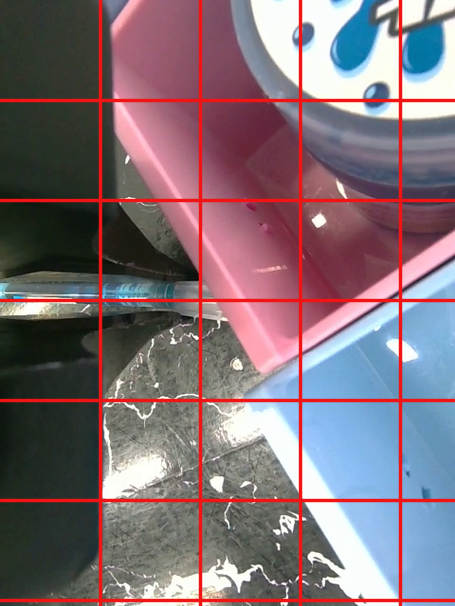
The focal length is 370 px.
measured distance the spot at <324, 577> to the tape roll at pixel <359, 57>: 0.15m
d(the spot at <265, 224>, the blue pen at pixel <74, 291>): 0.08m
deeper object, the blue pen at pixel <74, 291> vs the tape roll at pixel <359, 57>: the blue pen
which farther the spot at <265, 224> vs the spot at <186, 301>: the spot at <186, 301>
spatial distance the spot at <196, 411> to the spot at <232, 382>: 0.02m
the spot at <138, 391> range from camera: 0.16m
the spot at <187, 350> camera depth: 0.15m
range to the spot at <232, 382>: 0.14m
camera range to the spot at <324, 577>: 0.13m
